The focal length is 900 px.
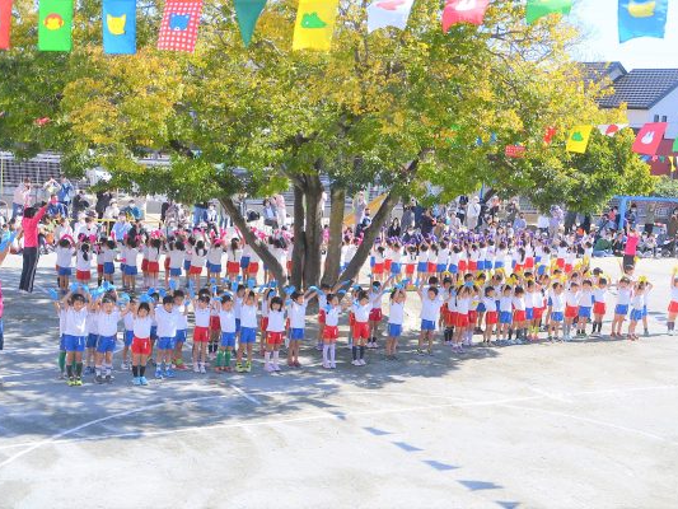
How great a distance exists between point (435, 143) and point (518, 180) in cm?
261

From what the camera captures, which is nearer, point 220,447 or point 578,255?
point 220,447

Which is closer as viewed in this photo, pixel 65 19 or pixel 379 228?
pixel 65 19

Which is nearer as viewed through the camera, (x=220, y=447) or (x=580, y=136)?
(x=220, y=447)

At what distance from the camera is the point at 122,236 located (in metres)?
24.2

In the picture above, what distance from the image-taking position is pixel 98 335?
13.9 meters

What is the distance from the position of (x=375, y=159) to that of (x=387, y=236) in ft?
41.7

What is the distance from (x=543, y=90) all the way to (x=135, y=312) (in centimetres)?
859

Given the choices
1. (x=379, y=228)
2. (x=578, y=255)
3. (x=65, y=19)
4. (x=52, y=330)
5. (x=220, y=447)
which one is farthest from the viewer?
(x=578, y=255)

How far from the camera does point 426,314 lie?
686 inches

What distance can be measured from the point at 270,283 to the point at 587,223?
20.2 metres

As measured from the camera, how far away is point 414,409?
13653mm

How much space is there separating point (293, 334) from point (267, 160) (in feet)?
10.4

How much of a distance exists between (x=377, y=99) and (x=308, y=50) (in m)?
1.45

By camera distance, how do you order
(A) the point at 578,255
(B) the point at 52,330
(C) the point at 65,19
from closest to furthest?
1. (C) the point at 65,19
2. (B) the point at 52,330
3. (A) the point at 578,255

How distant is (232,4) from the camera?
1650 cm

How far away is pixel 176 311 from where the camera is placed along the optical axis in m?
14.6

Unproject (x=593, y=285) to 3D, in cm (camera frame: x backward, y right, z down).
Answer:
(-2038, 575, 71)

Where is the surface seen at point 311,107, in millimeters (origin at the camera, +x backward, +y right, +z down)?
(-16744, -523, -2745)

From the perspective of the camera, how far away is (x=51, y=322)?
17.6 metres

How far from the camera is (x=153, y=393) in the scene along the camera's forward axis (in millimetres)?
13433

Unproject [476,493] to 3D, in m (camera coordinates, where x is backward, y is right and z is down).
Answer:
(-10.32, 1.58, 2.74)

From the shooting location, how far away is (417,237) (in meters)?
27.9
